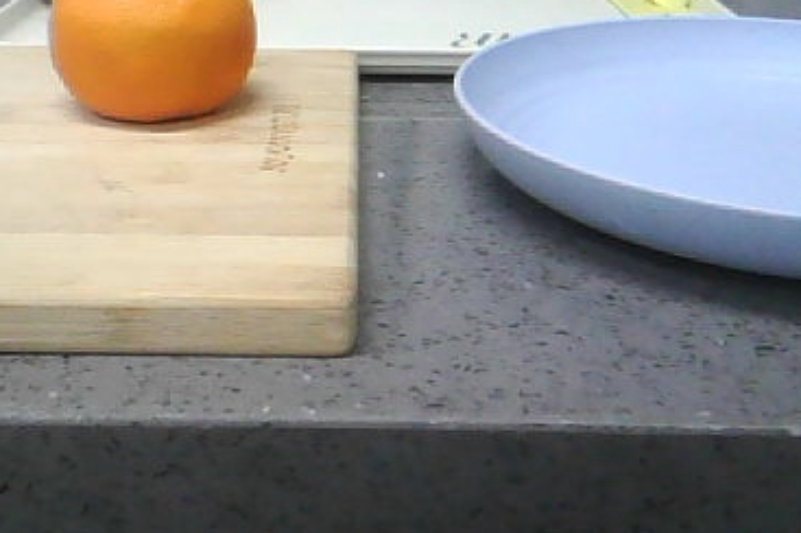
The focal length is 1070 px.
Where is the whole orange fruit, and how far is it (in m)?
(140, 33), 0.356 m
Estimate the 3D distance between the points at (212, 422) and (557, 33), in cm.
26.9
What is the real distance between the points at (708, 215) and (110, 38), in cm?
19.9
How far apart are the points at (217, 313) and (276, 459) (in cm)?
3.9
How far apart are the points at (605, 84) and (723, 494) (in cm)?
23.7
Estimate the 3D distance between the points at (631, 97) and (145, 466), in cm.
28.1
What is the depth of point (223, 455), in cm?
24.8
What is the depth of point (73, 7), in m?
0.361
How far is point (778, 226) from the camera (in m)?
0.270
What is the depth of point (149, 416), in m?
0.245
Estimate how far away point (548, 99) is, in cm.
43.0
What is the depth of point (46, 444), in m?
0.247
